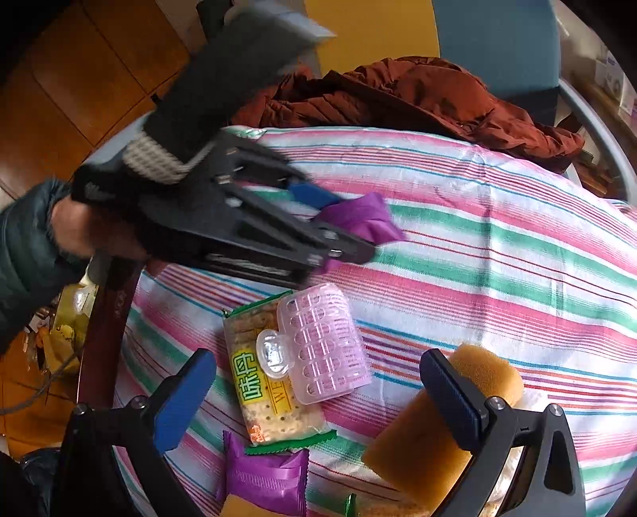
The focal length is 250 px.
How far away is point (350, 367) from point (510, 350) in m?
0.113

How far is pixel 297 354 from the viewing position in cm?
13.4

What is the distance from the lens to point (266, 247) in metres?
0.099

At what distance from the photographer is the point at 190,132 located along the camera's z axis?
5.8 cm

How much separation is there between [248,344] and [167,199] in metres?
0.108

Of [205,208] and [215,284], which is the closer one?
[205,208]

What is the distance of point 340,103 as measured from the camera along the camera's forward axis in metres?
0.315

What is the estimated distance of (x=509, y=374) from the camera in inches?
3.19

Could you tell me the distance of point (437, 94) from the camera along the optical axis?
0.804 feet

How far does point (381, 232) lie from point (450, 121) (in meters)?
0.250

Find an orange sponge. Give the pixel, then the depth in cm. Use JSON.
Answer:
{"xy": [417, 447], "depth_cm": 8.4}

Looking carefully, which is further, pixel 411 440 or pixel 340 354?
pixel 340 354

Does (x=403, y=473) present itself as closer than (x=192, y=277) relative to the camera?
Yes

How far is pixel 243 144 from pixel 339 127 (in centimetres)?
18.2

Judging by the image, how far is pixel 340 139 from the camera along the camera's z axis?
252 mm

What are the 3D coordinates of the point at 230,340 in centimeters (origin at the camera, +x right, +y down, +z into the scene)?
(-6.1, 4.3, 16.1)

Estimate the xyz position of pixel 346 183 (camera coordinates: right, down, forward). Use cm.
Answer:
(2.8, -9.0, 21.8)

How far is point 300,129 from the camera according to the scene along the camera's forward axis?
0.294 meters
